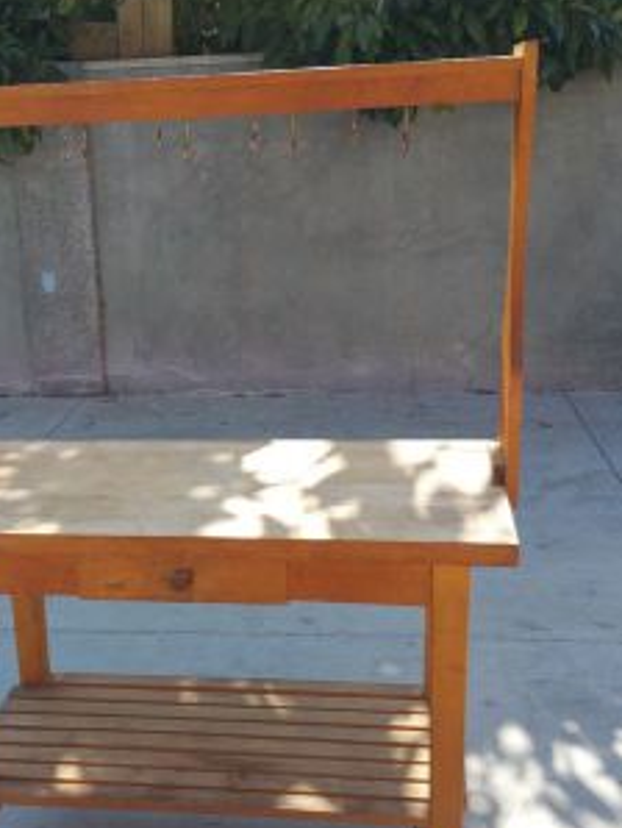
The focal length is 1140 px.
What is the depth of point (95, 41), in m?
5.27
